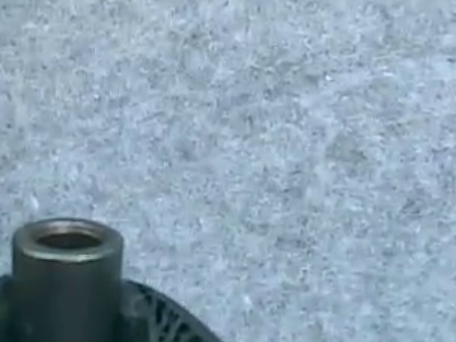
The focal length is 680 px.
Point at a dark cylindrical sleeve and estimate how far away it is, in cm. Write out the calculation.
Pixel: (65, 333)
Endpoints: (8, 329), (118, 336)
Span in pixels = sqrt((118 - 8)**2 + (336 - 329)**2) = 110 px
Physical span ~ 1.9 cm
Depth = focal length * physical span / span in pixels = 680 * 1.9 / 110 = 11.7 cm
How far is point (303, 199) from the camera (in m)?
0.18
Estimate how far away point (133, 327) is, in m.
0.12
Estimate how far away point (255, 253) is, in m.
0.18
